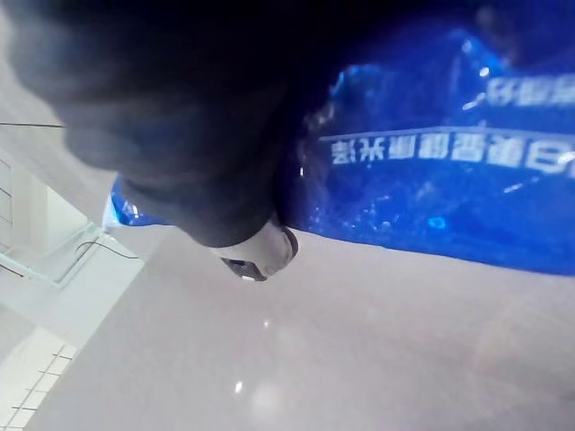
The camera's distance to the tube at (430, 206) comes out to 0.083 meters.
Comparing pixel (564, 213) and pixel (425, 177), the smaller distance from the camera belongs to pixel (564, 213).
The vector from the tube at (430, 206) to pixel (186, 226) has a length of 0.087 meters.
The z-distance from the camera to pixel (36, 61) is 0.055 meters.
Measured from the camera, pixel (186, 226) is 0.108 meters away.
